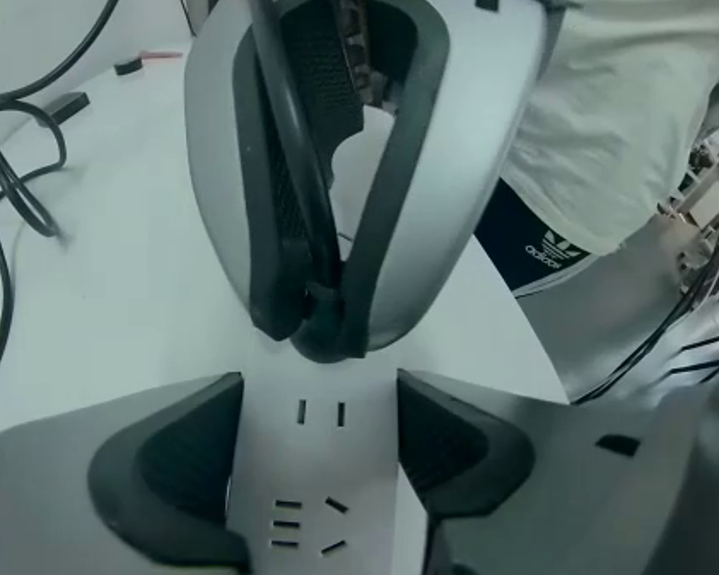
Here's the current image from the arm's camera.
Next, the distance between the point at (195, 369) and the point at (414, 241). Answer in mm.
Straight line: 106 millimeters.

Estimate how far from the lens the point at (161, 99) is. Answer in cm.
It's roughly 18.1 centimeters from the lens.

